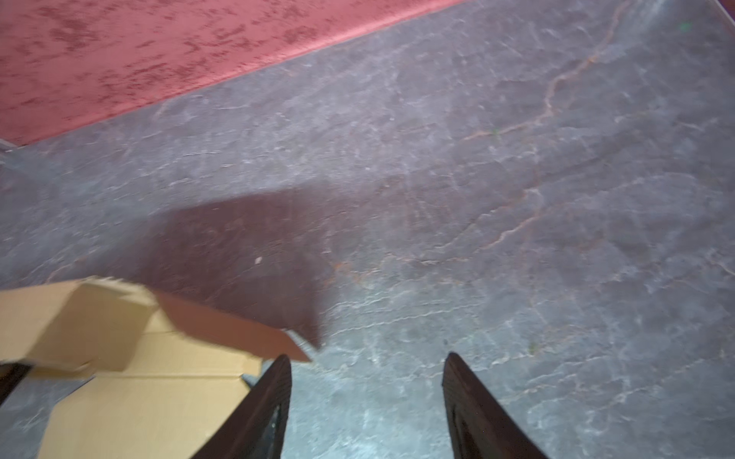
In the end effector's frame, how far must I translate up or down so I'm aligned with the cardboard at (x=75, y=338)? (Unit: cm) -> Down 2.3 cm.
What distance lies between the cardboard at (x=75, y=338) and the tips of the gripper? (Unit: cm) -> 15.4 cm.
